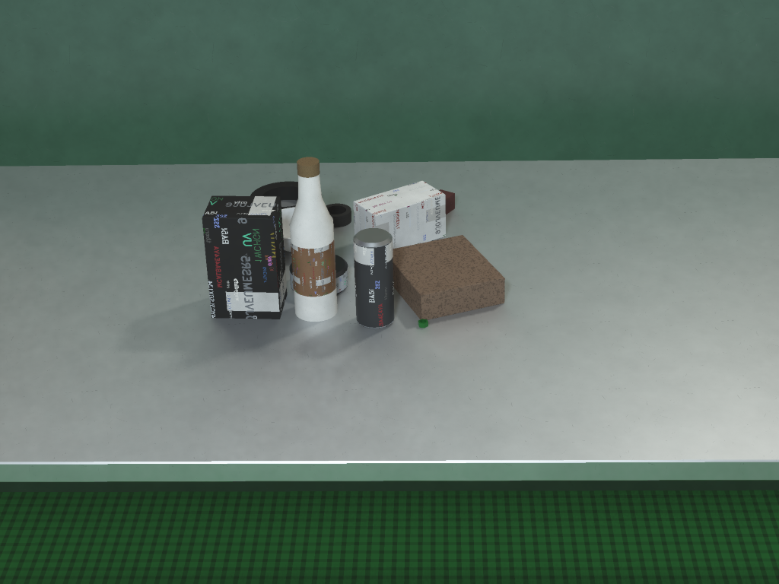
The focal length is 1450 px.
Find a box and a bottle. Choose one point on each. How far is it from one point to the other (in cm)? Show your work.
Box: pixel (245, 257), depth ≈ 199.2 cm
Bottle: pixel (313, 248), depth ≈ 197.2 cm
Difference in the image plane ≈ 9.5 cm
Depth difference = 199.2 - 197.2 = 2.0 cm
Total distance = sqrt(difference in the image plane^2 + depth difference^2) = sqrt(9.5^2 + 2.0^2) = 9.7 cm
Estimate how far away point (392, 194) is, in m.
2.217
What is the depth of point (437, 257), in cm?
209.9
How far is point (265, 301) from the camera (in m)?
2.023
